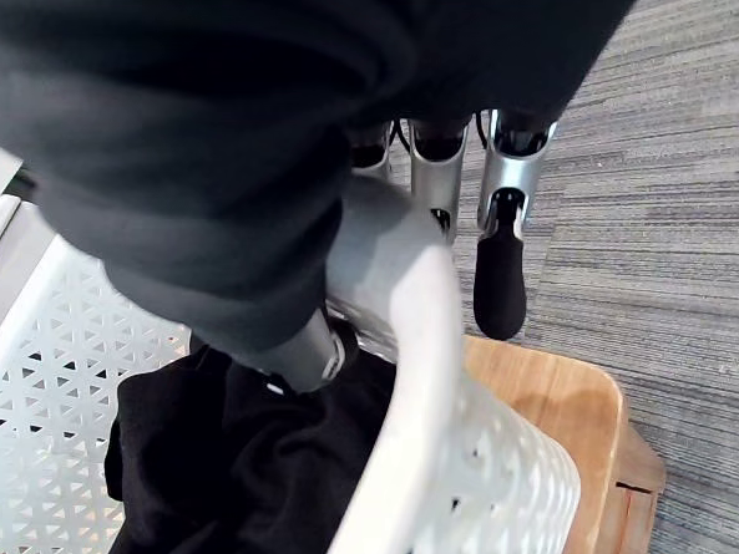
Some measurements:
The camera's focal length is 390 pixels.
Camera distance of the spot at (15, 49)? 4.0 cm
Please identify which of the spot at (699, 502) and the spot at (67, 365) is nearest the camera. the spot at (67, 365)
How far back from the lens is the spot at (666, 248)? 55.4 cm
